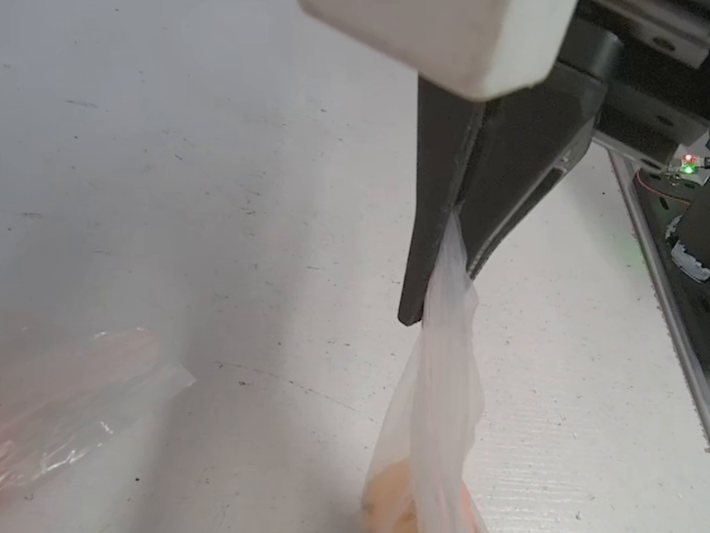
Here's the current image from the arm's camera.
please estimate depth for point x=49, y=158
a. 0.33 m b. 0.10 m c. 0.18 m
a

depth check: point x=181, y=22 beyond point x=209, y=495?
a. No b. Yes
b

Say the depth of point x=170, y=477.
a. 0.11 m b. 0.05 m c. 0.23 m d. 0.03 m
c

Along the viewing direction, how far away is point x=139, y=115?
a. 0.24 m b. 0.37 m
b

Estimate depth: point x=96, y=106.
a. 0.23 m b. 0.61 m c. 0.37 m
c

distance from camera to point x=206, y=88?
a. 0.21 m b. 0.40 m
b

